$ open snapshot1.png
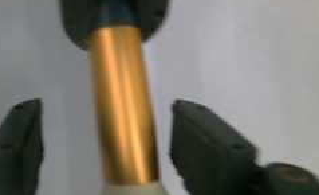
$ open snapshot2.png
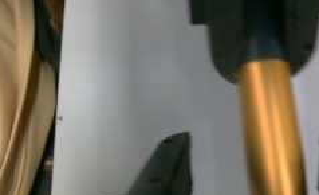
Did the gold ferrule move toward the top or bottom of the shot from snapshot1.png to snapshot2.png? bottom
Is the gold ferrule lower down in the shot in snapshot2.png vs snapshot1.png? yes
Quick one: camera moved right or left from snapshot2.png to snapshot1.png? right
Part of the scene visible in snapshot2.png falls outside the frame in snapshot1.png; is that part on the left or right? left
